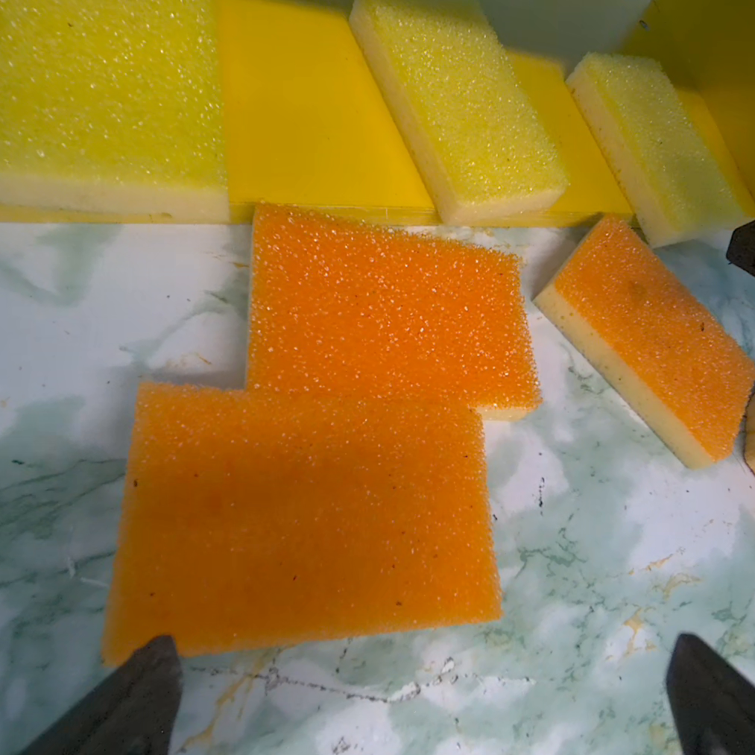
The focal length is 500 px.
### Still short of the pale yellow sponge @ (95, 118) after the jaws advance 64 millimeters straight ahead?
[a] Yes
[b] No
[a]

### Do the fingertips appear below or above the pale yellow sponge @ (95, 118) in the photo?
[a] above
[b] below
[b]

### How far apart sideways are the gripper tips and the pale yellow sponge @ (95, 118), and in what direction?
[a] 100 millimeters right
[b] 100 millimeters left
[b]

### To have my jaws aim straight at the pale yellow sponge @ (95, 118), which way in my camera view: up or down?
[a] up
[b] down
[a]

